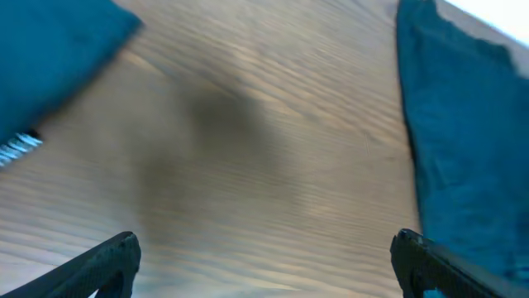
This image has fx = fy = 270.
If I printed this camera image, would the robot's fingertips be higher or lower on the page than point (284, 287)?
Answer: higher
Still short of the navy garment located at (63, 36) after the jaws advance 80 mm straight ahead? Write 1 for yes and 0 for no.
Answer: 1
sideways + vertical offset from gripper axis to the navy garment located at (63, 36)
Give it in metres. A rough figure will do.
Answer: 0.15 to the left, 0.06 up
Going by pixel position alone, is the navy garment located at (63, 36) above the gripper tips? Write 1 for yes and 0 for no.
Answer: 1
